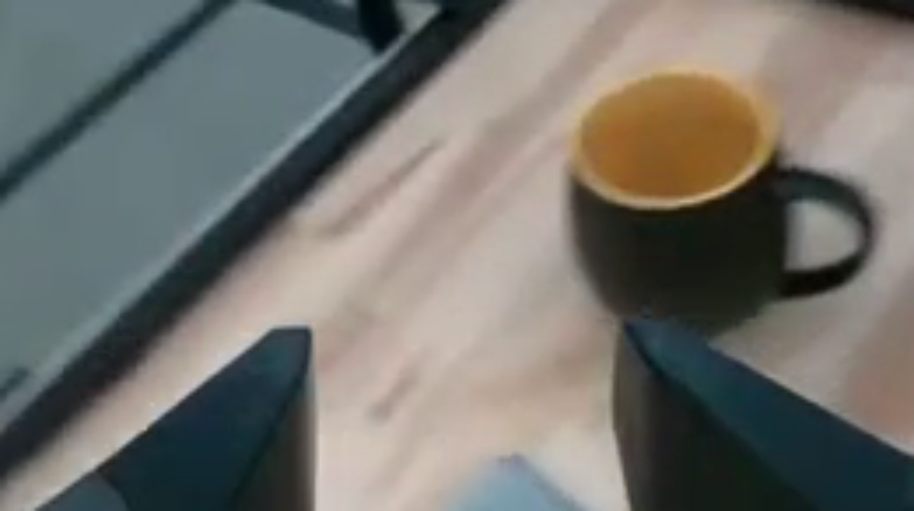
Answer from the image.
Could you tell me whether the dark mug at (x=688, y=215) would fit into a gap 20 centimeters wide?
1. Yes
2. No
1
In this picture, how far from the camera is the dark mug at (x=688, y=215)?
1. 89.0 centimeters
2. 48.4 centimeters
2
